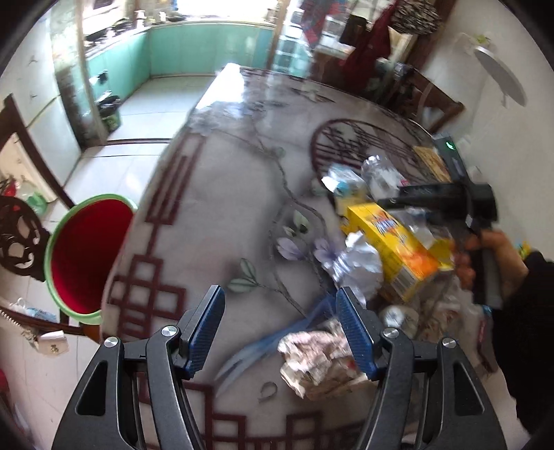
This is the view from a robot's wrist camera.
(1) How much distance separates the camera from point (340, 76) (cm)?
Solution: 90.0 cm
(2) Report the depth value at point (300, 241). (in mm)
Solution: 267 mm
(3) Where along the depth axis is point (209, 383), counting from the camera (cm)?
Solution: 16.6 cm
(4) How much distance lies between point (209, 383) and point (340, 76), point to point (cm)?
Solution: 131.6 cm
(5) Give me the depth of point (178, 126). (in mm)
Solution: 1421 mm
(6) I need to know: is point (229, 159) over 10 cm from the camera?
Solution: Yes
